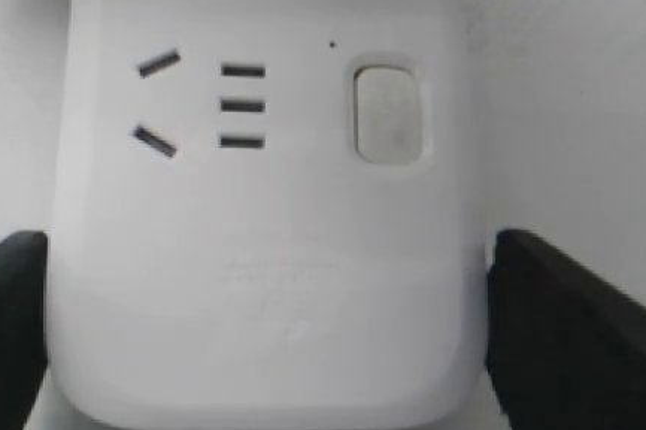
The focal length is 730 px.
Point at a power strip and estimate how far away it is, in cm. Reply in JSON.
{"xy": [267, 269], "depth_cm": 11.1}
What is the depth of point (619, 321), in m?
0.088
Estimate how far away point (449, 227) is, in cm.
11.8
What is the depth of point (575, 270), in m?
0.102
